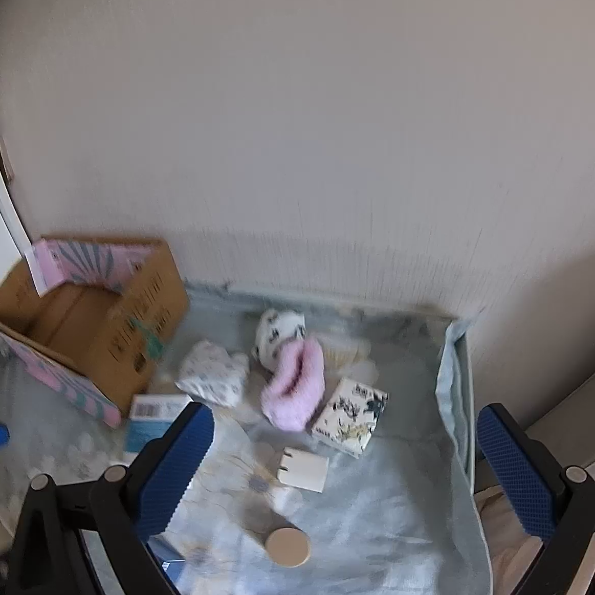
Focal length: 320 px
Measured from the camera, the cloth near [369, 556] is 7.7 inches away.
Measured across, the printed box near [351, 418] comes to 1.9 inches.
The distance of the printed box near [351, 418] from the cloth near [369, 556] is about 4.8 inches.
